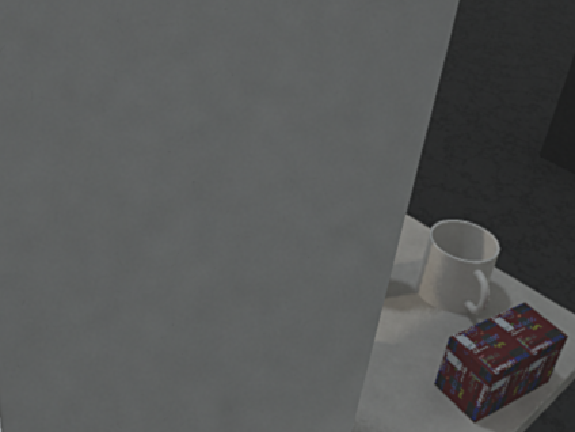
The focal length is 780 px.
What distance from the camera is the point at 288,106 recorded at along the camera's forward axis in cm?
43.6

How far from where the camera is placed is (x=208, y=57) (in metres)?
0.372

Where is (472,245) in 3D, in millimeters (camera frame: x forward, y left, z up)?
(1042, -249, -39)

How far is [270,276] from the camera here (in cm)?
51.0

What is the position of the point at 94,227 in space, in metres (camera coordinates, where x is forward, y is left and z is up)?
(0.373, 0.092, -0.005)

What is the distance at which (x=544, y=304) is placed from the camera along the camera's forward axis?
104.2 centimetres

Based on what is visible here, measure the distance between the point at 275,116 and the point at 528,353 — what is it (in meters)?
0.534

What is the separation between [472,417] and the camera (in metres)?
0.854

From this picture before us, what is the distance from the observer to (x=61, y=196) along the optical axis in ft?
1.144

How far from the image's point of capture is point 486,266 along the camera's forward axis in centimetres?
97.0

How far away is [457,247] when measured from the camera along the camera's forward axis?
1.054 m

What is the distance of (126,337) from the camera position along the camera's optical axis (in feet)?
1.417

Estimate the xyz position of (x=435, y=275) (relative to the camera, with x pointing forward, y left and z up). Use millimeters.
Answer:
(989, -190, -75)
